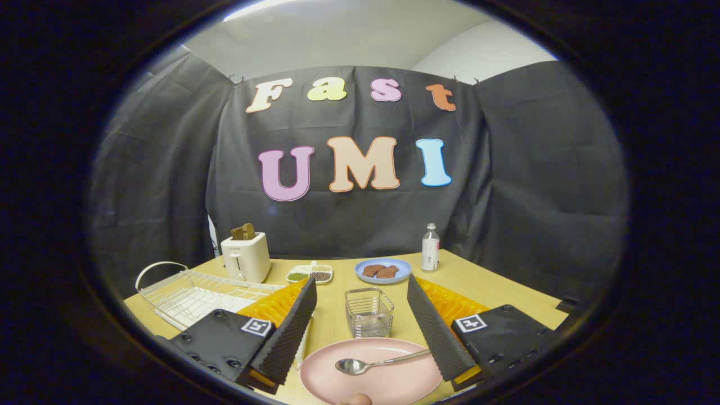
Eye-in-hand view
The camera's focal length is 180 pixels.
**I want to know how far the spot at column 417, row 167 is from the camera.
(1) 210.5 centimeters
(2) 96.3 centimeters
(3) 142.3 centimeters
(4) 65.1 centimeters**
(2) 96.3 centimeters

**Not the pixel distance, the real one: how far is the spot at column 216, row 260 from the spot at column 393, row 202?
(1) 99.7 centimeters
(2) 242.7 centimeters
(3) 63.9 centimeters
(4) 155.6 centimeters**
(1) 99.7 centimeters

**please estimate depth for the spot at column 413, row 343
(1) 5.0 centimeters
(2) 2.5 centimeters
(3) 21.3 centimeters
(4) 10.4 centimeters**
(3) 21.3 centimeters

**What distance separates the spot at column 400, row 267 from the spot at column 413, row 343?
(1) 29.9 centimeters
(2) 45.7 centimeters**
(2) 45.7 centimeters

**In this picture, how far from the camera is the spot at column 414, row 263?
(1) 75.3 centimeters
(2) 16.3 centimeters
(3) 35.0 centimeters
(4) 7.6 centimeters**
(1) 75.3 centimeters

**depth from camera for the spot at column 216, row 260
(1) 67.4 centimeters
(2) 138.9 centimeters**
(1) 67.4 centimeters

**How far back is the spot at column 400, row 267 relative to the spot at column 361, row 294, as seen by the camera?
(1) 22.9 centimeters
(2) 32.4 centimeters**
(2) 32.4 centimeters

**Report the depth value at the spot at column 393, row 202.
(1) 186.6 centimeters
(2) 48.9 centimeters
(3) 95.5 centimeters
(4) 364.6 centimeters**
(3) 95.5 centimeters

